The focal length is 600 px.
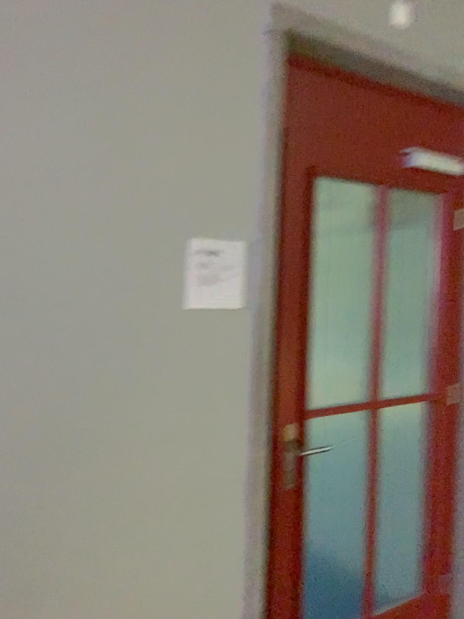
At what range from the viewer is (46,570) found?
1.56 m

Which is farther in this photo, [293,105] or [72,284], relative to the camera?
[293,105]

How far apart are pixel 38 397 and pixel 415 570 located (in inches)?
83.1

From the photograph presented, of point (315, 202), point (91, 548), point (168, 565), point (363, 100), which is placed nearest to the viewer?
point (91, 548)

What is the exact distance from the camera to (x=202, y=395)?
6.01ft

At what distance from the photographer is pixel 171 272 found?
175 centimetres

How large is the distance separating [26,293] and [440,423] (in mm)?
2066

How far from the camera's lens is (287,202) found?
2.06 meters

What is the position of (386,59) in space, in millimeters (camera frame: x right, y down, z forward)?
(568, -915, 2201)

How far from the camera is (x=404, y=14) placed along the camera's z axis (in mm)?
2289

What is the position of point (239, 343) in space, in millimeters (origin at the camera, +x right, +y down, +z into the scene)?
(23, 108, 1903)

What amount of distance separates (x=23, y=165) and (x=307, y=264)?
105 centimetres

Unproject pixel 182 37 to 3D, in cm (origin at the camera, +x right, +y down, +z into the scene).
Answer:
(-14, -78, 171)

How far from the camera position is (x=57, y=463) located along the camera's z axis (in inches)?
61.6

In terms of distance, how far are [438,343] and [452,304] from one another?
199mm

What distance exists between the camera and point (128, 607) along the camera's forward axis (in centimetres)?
172

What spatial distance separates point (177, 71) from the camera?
171 centimetres

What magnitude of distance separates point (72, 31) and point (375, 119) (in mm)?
1274

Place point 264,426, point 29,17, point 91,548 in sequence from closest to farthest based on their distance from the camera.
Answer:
point 29,17 < point 91,548 < point 264,426

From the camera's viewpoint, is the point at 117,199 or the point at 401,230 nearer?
the point at 117,199

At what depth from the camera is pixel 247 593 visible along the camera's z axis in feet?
6.50

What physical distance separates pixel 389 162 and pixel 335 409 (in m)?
0.99

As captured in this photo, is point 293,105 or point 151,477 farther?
point 293,105
